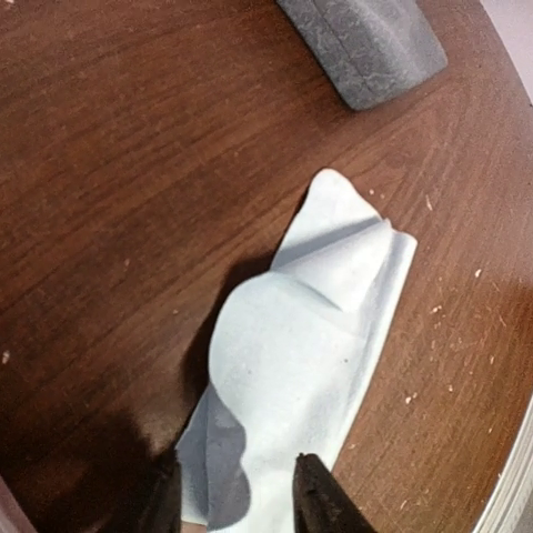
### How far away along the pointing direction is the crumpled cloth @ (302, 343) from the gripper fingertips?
roughly 44mm

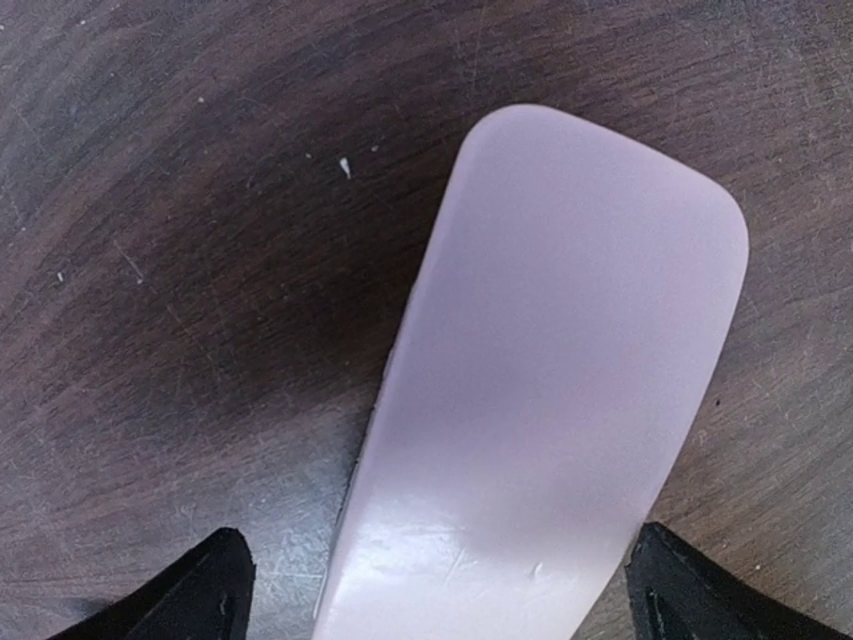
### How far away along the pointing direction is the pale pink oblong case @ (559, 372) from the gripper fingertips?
roughly 13mm

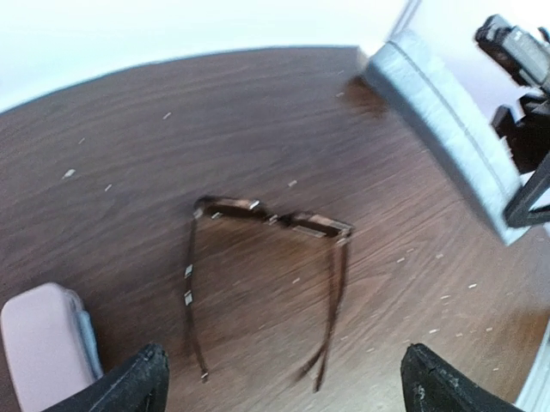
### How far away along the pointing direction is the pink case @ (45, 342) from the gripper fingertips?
roughly 30mm

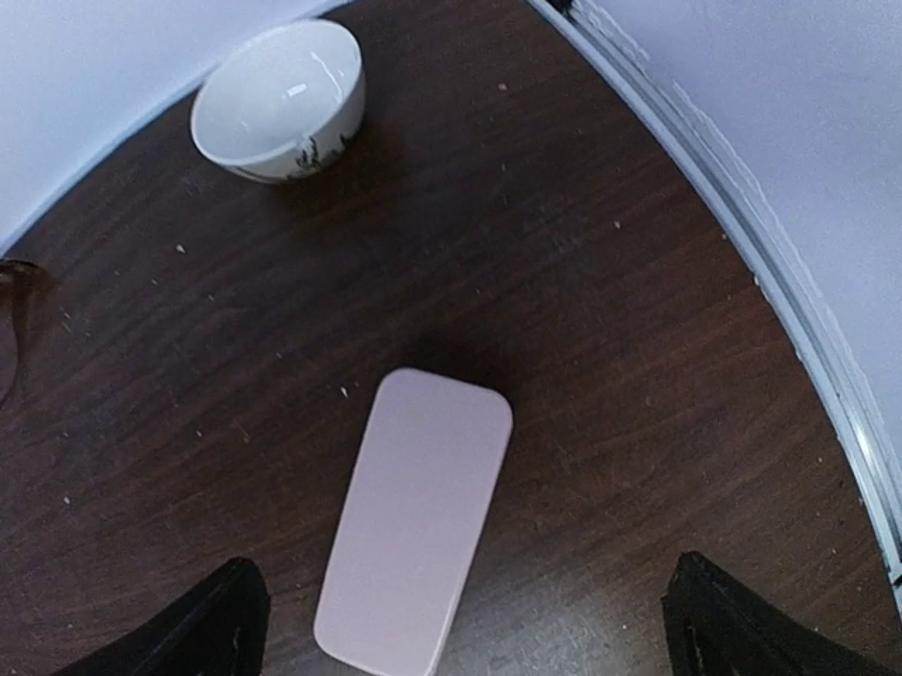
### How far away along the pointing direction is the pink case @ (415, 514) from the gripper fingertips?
roughly 102mm

